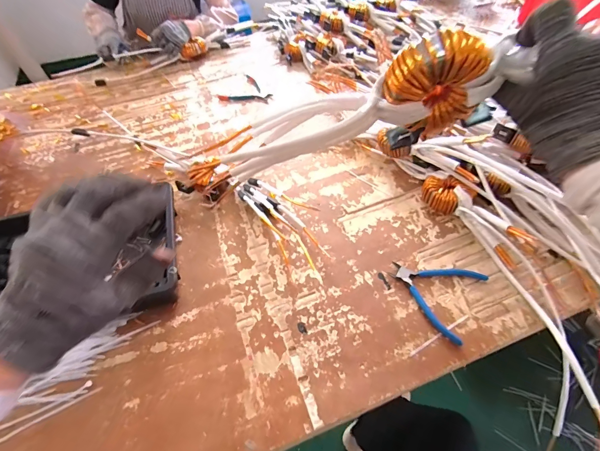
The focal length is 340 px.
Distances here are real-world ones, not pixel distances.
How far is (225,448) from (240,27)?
1203 mm

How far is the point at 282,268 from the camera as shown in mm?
578

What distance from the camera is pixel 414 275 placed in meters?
0.546

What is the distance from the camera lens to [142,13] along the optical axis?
1.198 m

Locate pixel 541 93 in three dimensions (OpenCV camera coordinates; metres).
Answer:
(0.184, -0.100, 0.257)

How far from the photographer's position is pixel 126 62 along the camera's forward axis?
1057mm

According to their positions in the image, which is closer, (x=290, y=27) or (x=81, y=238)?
(x=81, y=238)

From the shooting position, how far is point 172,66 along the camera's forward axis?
1.063 metres

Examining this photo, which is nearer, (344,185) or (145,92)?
(344,185)

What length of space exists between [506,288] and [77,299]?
56.2cm

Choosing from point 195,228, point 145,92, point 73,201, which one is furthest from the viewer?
point 145,92

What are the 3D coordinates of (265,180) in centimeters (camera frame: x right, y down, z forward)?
(-7.4, -9.5, 72.1)

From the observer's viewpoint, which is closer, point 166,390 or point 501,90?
point 501,90

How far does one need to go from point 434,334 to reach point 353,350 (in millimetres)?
119

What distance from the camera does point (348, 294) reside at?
539 millimetres

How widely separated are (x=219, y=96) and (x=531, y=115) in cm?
82.4

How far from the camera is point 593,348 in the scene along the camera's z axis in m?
1.117

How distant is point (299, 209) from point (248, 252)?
0.133m

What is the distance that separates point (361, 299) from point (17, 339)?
421mm

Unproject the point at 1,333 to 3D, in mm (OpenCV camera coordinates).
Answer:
(-192, 70, 217)

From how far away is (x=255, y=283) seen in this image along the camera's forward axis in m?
0.564

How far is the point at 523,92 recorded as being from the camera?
0.903ft

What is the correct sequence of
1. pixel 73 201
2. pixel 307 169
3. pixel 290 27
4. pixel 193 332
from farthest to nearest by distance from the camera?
1. pixel 290 27
2. pixel 307 169
3. pixel 193 332
4. pixel 73 201
